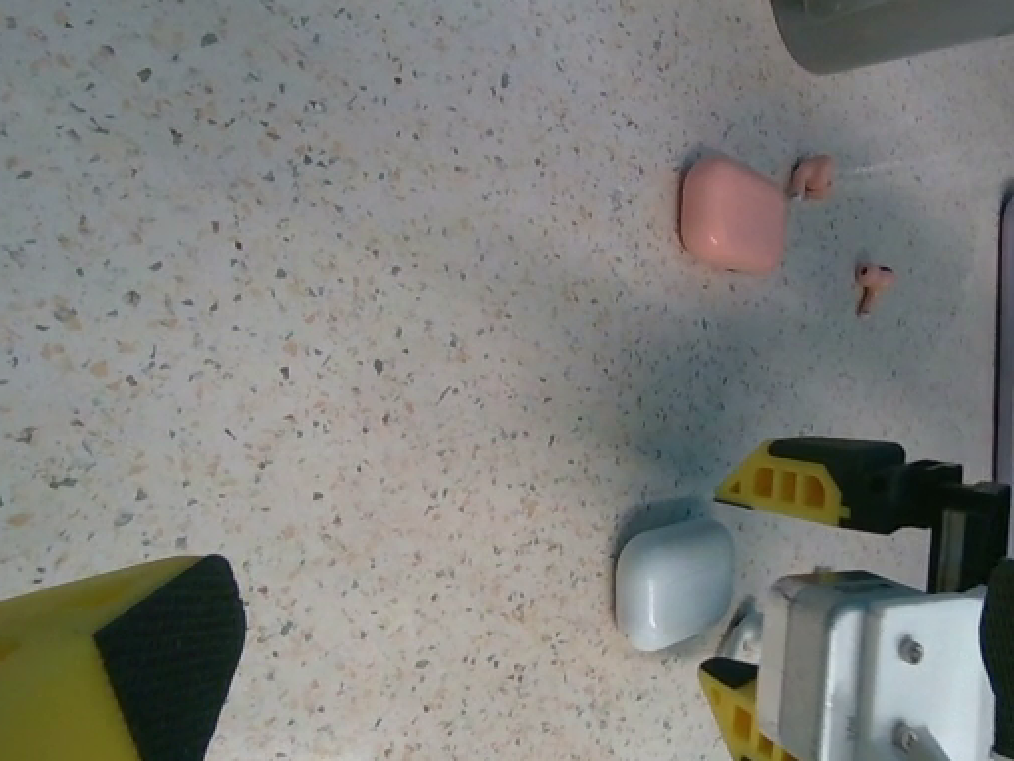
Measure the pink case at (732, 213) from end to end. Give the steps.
Real size: about 4.5 cm
Endpoints: (726, 269), (738, 162)
Apparent size = sqrt((738 - 726)^2 + (269 - 162)^2) = 108 px
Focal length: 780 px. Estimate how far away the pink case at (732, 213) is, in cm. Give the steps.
Distance = focal length * real size / apparent size = 780 * 4.5 / 108 = 32.5 cm
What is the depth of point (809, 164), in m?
0.387
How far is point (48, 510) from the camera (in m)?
0.170
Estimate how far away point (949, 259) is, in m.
0.531
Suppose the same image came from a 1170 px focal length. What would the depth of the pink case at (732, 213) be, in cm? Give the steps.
Distance = focal length * real size / apparent size = 1170 * 4.5 / 108 = 48.8 cm
